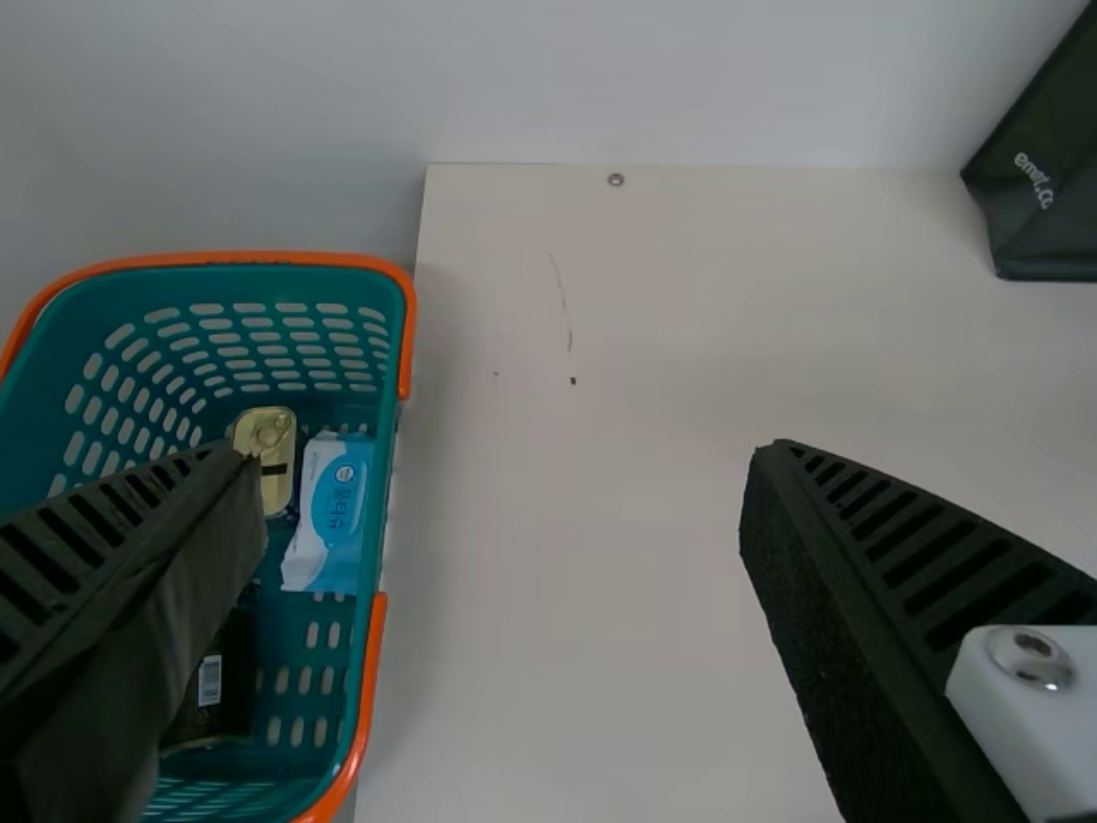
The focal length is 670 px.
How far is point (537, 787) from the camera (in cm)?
38.4
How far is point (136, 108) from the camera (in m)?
0.552
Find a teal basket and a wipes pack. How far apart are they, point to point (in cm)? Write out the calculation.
Teal basket: at (143, 360), depth ≈ 54.5 cm
Wipes pack: at (321, 561), depth ≈ 53.7 cm
Gap across the image ≈ 22.1 cm
Depth gap = 54.5 - 53.7 = 0.8 cm
Distance = √(gap across the image² + depth gap²) = √(22.1² + 0.8²) = 22.1 cm
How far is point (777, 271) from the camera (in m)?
0.554
